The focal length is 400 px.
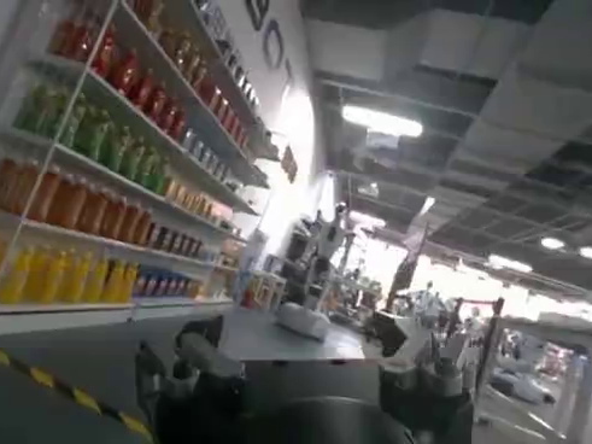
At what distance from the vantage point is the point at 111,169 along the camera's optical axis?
5.833ft

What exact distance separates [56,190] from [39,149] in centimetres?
18.1

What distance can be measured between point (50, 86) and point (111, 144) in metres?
0.317

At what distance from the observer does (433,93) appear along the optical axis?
5.469 meters

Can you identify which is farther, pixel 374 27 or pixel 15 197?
pixel 374 27

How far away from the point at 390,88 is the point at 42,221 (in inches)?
196.98

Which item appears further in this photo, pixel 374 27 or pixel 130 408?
pixel 374 27

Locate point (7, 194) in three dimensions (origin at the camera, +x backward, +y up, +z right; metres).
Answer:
(-1.454, 0.102, -1.083)

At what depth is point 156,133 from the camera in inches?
79.62

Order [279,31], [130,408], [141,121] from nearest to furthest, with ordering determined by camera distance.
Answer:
[130,408], [141,121], [279,31]

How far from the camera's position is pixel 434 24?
445.3cm

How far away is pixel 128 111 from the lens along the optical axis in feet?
5.750

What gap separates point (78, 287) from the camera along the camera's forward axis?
1801 mm

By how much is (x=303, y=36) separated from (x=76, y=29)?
12.708 feet

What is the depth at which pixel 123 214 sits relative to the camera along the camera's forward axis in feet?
6.588

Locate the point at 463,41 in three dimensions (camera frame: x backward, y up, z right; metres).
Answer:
(-4.523, 2.007, 1.866)

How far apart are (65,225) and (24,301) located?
34.8cm

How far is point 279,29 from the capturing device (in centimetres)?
407.0

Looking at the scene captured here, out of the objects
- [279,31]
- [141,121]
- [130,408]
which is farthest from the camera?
[279,31]

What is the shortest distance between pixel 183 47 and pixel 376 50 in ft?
10.788

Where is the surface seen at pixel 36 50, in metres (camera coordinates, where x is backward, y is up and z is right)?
(-1.473, 0.648, -0.979)

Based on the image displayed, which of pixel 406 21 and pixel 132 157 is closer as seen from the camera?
pixel 132 157

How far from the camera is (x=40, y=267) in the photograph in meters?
1.598
